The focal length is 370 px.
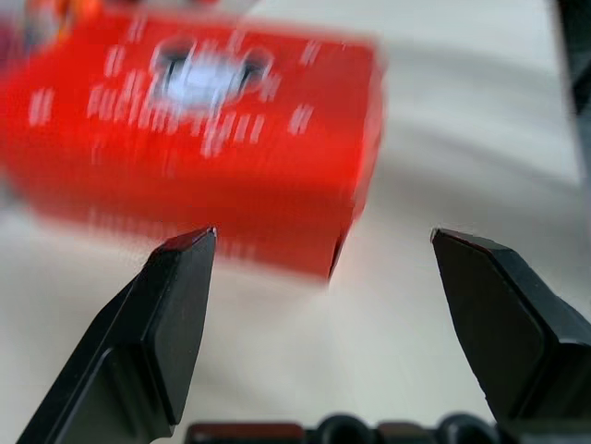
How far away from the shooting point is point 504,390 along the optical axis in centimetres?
7.1

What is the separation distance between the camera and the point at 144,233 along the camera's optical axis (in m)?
0.207

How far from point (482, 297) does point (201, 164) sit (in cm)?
12.3

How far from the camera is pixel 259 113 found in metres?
0.176

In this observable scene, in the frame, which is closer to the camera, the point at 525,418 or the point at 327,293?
the point at 525,418

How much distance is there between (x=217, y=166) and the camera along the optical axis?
0.159 meters

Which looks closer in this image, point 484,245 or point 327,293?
point 484,245

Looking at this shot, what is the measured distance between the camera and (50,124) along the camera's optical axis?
167 millimetres

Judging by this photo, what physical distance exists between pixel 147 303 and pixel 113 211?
15.3 centimetres

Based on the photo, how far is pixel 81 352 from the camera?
0.194 ft

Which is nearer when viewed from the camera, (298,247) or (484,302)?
(484,302)

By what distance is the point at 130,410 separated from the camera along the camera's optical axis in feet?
0.206

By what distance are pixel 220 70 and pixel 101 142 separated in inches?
2.81

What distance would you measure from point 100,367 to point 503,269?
7.5cm

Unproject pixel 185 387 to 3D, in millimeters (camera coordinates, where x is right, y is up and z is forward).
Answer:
(-23, -34, 75)

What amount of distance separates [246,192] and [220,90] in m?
0.059

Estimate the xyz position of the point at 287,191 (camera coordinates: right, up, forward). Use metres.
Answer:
(-0.004, 0.013, 0.158)

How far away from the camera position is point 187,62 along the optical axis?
196mm

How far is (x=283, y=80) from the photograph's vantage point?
0.627 feet

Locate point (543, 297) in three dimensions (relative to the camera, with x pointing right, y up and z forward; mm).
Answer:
(45, -14, 66)

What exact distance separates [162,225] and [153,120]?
56 mm
